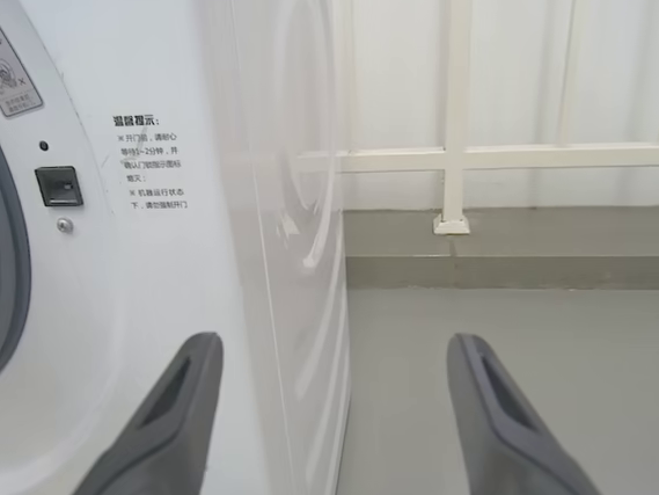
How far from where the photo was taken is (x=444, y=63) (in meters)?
1.105

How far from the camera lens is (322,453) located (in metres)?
0.547

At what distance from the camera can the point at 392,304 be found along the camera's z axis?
41.34 inches

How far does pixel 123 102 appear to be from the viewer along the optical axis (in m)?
0.260

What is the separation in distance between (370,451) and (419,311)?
36.3 centimetres

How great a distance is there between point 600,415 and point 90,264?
2.279ft

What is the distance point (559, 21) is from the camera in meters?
1.076

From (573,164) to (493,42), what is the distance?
0.892 ft

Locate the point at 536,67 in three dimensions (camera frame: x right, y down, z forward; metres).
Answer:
(0.382, -0.332, 1.110)

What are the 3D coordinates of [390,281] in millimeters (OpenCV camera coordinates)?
(113, 66, 1111)

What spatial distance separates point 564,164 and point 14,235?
1023 millimetres

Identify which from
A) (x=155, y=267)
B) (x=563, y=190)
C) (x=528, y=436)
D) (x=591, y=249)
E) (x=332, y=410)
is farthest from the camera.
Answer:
(x=563, y=190)

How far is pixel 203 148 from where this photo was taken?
264mm

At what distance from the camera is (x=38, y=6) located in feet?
0.814

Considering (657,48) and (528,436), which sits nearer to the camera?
(528,436)

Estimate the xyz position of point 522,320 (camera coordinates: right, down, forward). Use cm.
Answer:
(32.7, 12.6, 98.0)

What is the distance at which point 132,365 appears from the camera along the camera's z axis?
0.316 meters

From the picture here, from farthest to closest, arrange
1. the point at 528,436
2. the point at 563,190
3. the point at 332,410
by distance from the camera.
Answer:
the point at 563,190
the point at 332,410
the point at 528,436

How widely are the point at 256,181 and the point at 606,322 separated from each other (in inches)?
32.50

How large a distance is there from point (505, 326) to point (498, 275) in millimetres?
145

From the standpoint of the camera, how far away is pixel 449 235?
116.1 centimetres

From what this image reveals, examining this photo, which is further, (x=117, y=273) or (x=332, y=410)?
(x=332, y=410)

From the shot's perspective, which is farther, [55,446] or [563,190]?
[563,190]
